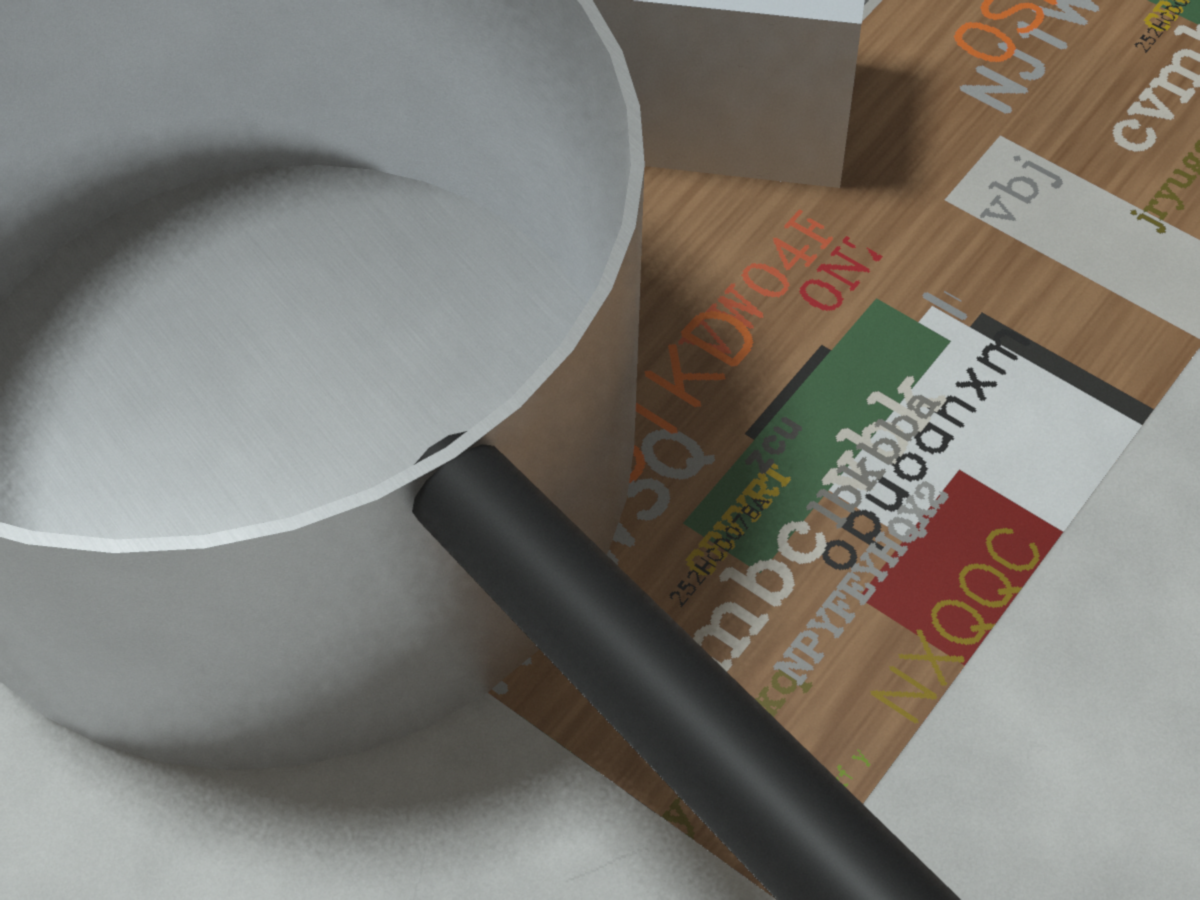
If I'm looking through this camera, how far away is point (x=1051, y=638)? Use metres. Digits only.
0.478
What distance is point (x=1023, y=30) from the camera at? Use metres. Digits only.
0.590
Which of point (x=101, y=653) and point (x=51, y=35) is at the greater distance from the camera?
point (x=51, y=35)
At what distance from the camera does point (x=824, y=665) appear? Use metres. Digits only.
0.475
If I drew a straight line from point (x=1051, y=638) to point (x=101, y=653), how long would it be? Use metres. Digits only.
0.233
